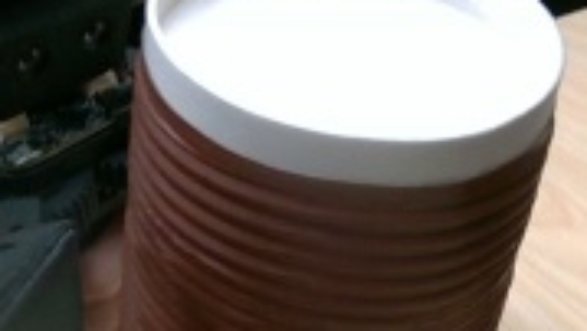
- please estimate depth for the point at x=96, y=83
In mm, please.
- Around 195 mm.
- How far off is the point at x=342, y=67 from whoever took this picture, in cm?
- Estimated at 10.6 cm.
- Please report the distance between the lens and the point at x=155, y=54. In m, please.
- I'd say 0.104 m.
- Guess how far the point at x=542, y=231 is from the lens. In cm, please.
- The depth is 33.0 cm.
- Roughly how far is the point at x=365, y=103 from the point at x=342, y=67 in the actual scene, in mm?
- Approximately 9 mm.
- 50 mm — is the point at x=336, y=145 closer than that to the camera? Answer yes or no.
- No.
